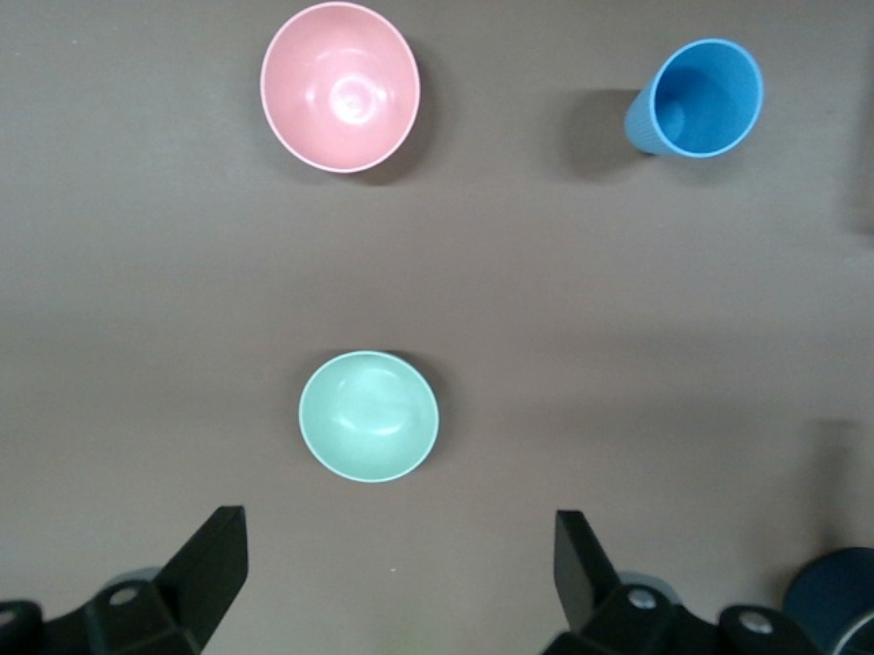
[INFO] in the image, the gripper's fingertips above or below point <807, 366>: below
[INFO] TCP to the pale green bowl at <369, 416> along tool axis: 392mm
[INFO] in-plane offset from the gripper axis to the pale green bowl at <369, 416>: 61mm to the left, then 79mm down
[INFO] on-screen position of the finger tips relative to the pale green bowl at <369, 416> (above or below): below
